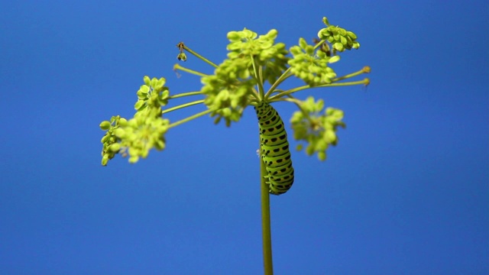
Report the depth value at the caterpillar body segment at pixel [274, 149].
Answer:
40.0 centimetres
Can you tell how far the umbel flower cluster at pixel [244, 91] is from the camera?
Answer:
35.9 centimetres
Depth of the plant branch at pixel [323, 85] from the viewer?
Answer:
38.0 centimetres
Measure the umbel flower cluster at pixel [244, 91] to the plant branch at pixel [323, 85], straight line.
Answer:
3.6 centimetres
